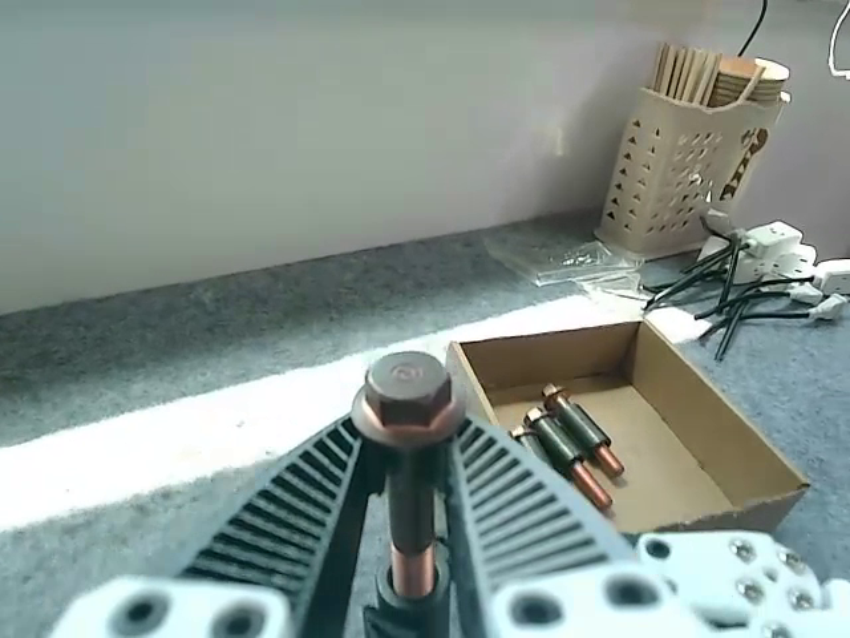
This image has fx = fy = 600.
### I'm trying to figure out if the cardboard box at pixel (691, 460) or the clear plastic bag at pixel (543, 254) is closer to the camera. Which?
the cardboard box

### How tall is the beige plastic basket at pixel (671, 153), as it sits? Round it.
14 cm

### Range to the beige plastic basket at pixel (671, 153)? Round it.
54 cm

